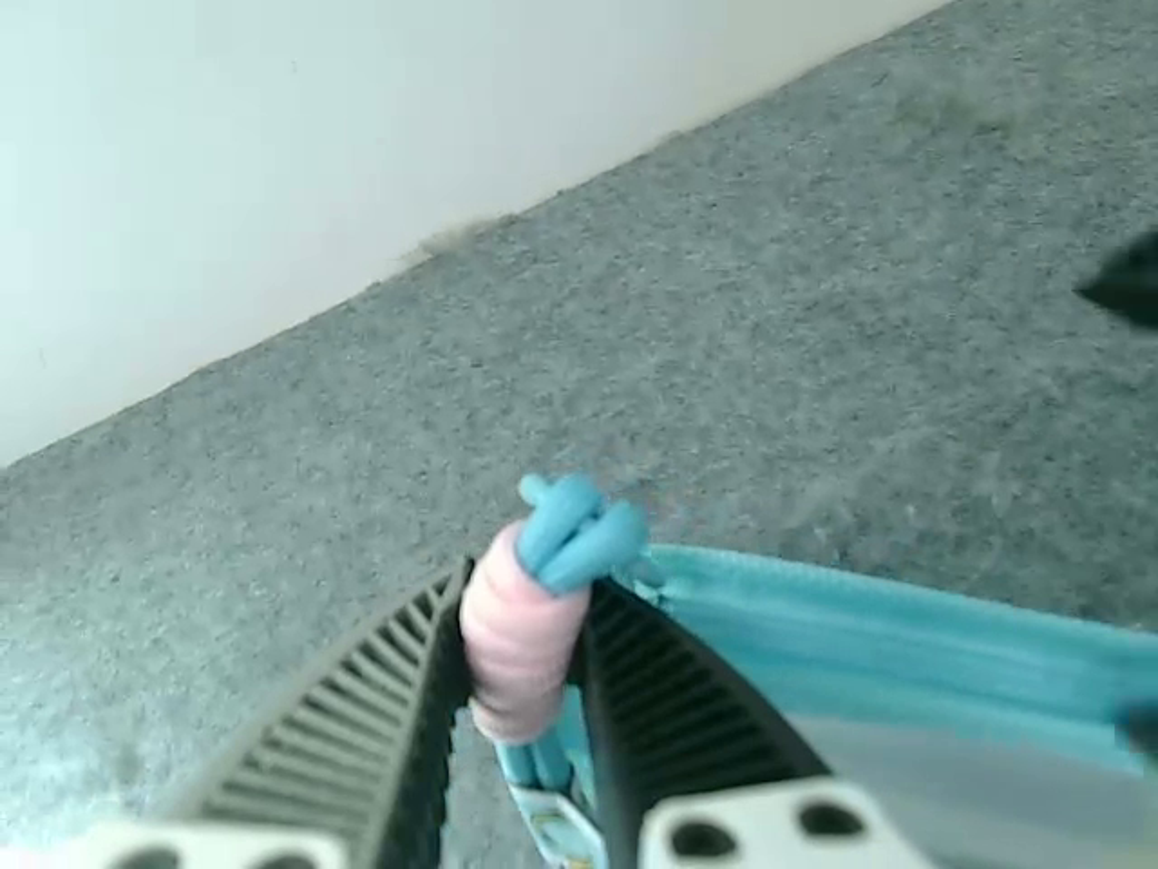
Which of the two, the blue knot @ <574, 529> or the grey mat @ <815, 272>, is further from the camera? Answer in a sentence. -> Checking the blue knot @ <574, 529> against the grey mat @ <815, 272>, the farther from the camera turns out to be the grey mat.
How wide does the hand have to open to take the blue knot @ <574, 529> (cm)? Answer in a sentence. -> In reality, the blue knot @ <574, 529> is 1.4 centimeters wide.
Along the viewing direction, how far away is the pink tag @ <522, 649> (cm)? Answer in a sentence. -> Seen from the camera, the pink tag @ <522, 649> lies at a depth of 9.7 centimeters.
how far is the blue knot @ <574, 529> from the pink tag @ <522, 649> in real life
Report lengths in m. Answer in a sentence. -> The estimated distance from the blue knot @ <574, 529> to the pink tag @ <522, 649> is 0.016 meters.
